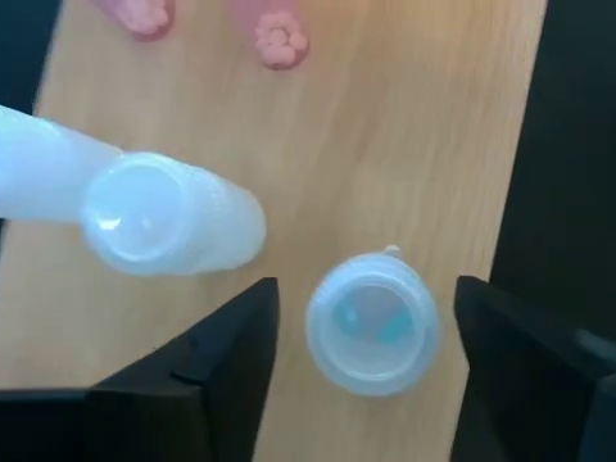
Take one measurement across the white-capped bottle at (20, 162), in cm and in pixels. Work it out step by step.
Actual span ~ 3.2 cm
Endpoints: (13, 219), (27, 115)
Span in the image = sqrt((27 - 13)**2 + (219 - 115)**2) = 105 px
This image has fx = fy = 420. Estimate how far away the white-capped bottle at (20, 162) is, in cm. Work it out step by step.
Distance = focal length * actual span / span in the image = 420 * 3.2 / 105 = 12.8 cm
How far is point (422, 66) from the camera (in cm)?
16.7
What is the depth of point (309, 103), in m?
0.17
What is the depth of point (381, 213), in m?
0.17
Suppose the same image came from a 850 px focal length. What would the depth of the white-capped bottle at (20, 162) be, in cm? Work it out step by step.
Distance = focal length * actual span / span in the image = 850 * 3.2 / 105 = 25.9 cm
